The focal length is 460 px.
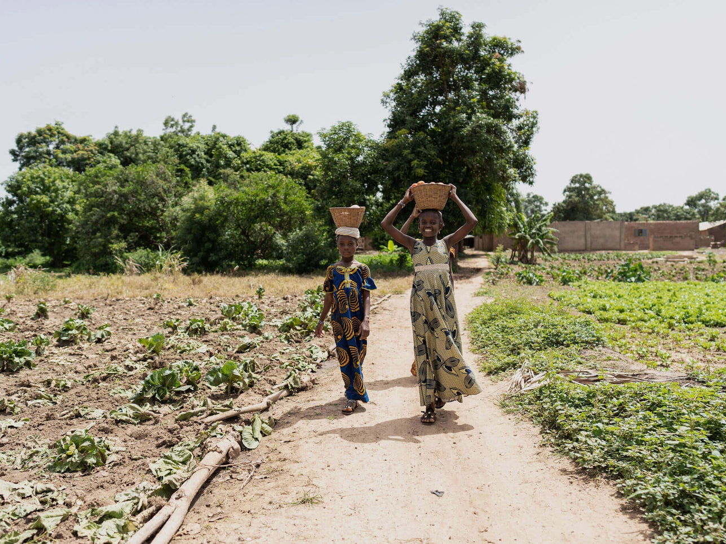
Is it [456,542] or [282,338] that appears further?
[282,338]

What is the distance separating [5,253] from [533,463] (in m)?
40.9

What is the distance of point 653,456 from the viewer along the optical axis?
3062 millimetres

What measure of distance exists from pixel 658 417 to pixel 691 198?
3034 inches

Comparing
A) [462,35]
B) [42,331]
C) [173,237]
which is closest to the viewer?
[42,331]

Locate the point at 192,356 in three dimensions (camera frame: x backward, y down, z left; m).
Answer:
(-6.77, 1.24, 2.51)

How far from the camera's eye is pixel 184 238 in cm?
2203

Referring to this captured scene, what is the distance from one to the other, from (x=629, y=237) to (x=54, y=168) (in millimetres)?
44312

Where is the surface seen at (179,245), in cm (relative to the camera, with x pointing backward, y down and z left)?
(-2285, -132, 911)

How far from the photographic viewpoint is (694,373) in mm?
4631

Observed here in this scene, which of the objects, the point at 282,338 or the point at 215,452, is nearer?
the point at 215,452

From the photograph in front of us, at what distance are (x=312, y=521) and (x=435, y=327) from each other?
6.90 feet

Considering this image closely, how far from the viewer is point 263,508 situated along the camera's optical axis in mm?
3129

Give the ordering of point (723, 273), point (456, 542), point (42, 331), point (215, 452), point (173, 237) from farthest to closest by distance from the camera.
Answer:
point (173, 237) → point (723, 273) → point (42, 331) → point (215, 452) → point (456, 542)

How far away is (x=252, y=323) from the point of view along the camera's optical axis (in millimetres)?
8303

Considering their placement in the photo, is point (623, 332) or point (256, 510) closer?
point (256, 510)

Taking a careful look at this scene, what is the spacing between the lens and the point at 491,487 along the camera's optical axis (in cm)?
334

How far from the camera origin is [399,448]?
3.97 meters

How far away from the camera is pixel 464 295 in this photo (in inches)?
518

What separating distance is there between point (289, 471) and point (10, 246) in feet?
123

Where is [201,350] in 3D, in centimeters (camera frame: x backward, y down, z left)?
(-695, 119, 244)

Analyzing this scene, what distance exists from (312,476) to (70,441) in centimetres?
201

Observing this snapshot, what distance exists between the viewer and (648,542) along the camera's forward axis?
2542mm
